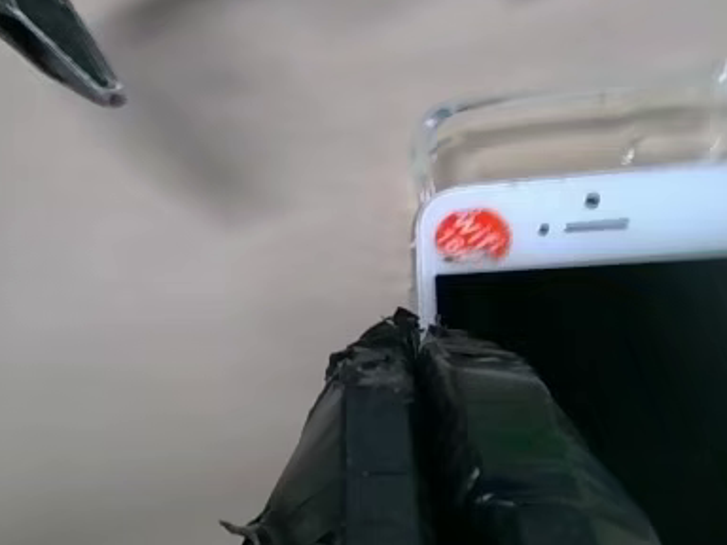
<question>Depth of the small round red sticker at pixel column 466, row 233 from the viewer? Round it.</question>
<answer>0.13 metres</answer>
